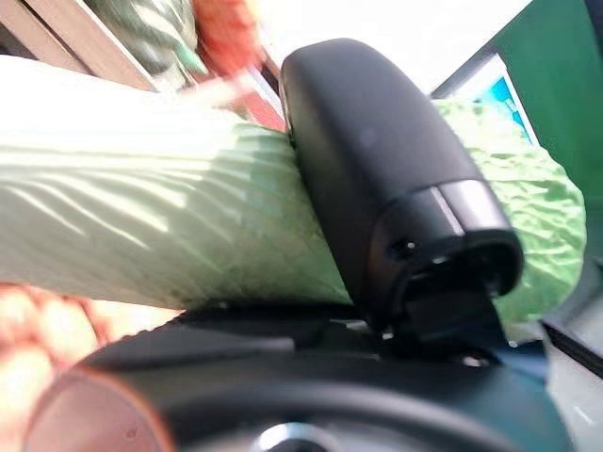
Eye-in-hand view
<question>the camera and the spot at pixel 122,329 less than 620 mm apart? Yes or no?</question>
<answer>yes</answer>
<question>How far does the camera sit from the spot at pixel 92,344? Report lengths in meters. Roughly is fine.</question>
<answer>I'd estimate 0.42 m.</answer>
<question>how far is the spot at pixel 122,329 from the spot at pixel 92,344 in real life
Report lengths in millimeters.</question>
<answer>They're about 40 mm apart.</answer>
